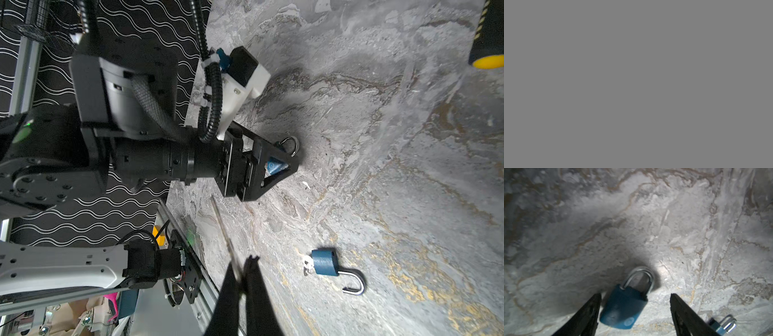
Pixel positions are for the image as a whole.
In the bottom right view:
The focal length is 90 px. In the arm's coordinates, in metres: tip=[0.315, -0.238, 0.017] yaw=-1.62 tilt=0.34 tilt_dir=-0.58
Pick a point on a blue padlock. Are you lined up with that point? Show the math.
Blue padlock: pixel (624, 307)
Going straight down, the gripper lands at: (635, 300)
Offset right in the picture ≈ -0.011 m
Offset up in the picture ≈ 0.000 m
Picture right, in the arm's axes = (cos(yaw), sin(yaw)) = (cos(-1.62), sin(-1.62)) = (-0.049, -0.999)
Picture up, in the arm's axes = (-sin(yaw), cos(yaw)) = (0.999, -0.049)
Move = offset right × picture right + offset up × picture up = -0.011 × (-0.049, -0.999) + 0.000 × (0.999, -0.049) = (0.001, 0.011) m
Target = tip + move = (0.315, -0.238) + (0.001, 0.011) = (0.316, -0.227) m
Distance to move = √(0.001² + 0.011²) = 0.011 m
Lined up (within 0.02 m)? 0.011 < 0.02, so yes
